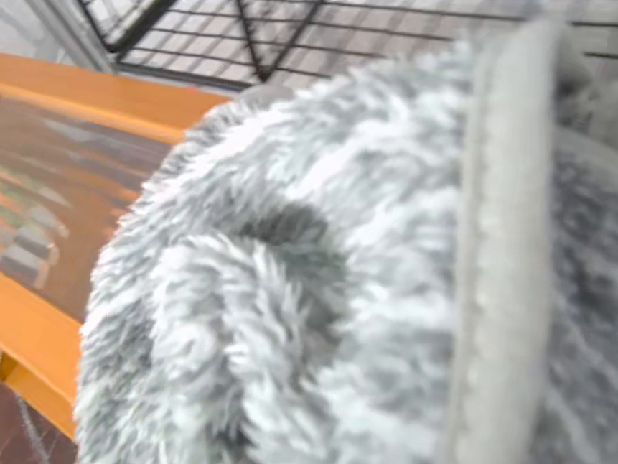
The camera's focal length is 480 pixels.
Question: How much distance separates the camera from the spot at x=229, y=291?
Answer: That's 7.7cm.

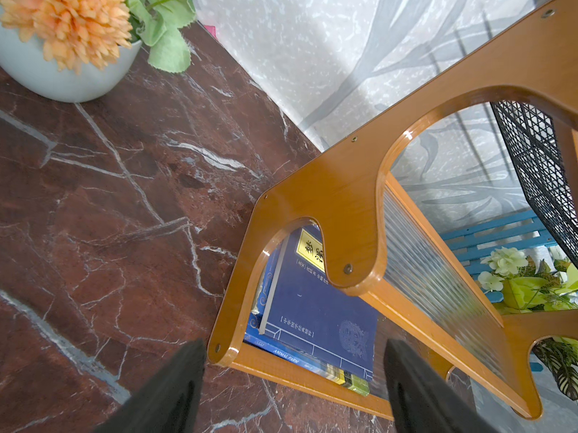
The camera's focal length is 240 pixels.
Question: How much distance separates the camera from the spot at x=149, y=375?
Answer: That's 19.2cm.

